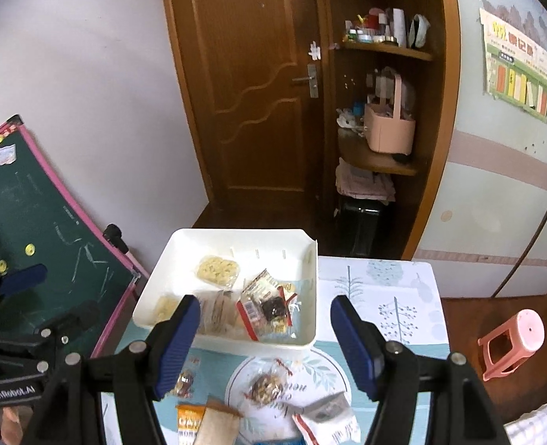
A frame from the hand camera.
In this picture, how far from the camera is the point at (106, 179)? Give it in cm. Depth: 83.7 centimeters.
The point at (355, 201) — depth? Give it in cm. Roughly 110.3 centimeters.
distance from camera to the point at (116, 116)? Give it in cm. Roughly 82.9 centimeters.
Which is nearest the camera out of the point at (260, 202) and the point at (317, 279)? The point at (317, 279).
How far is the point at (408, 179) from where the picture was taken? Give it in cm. Roughly 85.1 centimeters.
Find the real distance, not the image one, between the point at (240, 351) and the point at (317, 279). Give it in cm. About 17.2 centimeters.
